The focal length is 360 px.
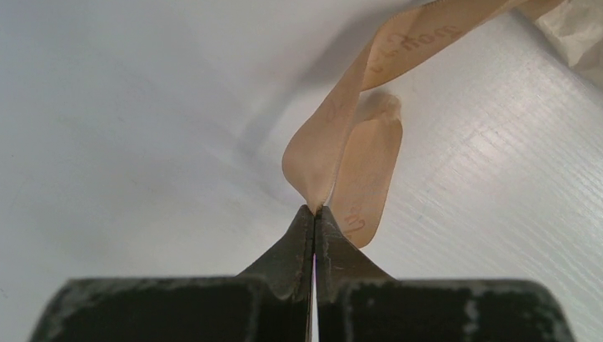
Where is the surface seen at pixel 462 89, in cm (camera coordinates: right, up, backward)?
(6.9, 3.5, -15.0)

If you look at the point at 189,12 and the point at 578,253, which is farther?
the point at 578,253

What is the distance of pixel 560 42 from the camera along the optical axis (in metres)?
0.13

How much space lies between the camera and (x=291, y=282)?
0.07m

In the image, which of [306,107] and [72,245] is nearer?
[306,107]

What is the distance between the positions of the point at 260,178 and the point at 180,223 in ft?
0.19

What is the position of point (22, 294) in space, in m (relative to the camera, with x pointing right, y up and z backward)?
(-0.188, -0.084, -0.249)

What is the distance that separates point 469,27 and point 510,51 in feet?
0.10

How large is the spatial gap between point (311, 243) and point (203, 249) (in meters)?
0.12

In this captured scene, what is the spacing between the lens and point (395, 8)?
5.52 inches

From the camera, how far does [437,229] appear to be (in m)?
0.18

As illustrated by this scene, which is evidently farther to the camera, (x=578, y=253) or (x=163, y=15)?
(x=578, y=253)

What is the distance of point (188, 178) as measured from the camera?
0.19 m

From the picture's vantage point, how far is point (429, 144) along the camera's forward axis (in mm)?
163

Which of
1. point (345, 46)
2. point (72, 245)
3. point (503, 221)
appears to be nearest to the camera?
point (345, 46)

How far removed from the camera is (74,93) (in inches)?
6.97

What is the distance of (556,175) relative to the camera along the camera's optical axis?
0.527 ft

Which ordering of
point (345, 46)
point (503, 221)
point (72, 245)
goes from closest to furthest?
point (345, 46) → point (503, 221) → point (72, 245)

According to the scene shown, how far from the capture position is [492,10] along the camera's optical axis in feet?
0.39

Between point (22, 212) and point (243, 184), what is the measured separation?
138 mm

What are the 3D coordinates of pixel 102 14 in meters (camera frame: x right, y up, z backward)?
(-0.086, 0.068, -0.158)

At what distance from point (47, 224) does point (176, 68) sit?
0.439 feet

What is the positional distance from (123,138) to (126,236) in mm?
63
